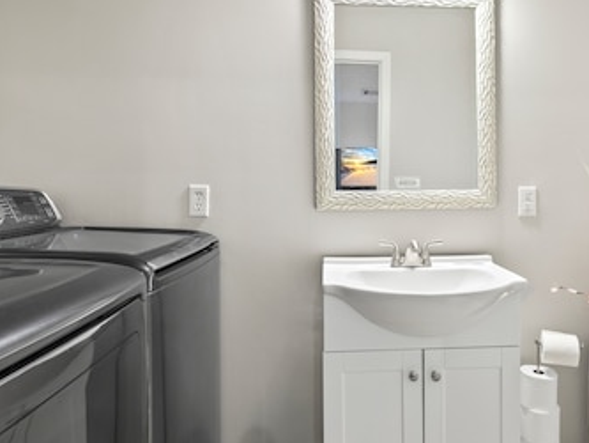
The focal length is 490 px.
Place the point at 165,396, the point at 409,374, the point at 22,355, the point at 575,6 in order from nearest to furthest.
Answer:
the point at 22,355 < the point at 165,396 < the point at 409,374 < the point at 575,6

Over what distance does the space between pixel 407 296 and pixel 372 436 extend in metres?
0.46

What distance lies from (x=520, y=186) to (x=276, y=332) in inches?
42.9

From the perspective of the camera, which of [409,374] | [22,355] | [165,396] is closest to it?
[22,355]

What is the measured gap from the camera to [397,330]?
1.46 metres

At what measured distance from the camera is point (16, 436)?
689 millimetres

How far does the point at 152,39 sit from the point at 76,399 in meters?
1.42

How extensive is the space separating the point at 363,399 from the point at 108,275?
2.84 feet

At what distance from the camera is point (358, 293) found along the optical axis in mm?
1422

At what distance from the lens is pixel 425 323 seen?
1402mm

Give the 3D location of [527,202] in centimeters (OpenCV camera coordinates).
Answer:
(91, -7, 179)

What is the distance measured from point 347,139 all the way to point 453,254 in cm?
60

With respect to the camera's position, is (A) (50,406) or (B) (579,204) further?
(B) (579,204)

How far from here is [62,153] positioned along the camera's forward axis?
6.26 ft

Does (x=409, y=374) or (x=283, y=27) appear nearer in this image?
(x=409, y=374)

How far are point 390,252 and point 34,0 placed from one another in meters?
1.59

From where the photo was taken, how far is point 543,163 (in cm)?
179

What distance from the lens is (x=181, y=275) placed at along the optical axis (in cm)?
134

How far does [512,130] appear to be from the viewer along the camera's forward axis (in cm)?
180

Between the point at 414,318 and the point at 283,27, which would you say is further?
the point at 283,27

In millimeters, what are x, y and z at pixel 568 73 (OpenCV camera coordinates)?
(1084, -582, 1769)

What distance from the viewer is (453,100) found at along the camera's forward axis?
1808 mm

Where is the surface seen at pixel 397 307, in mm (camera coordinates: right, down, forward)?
(305, 246, 1395)
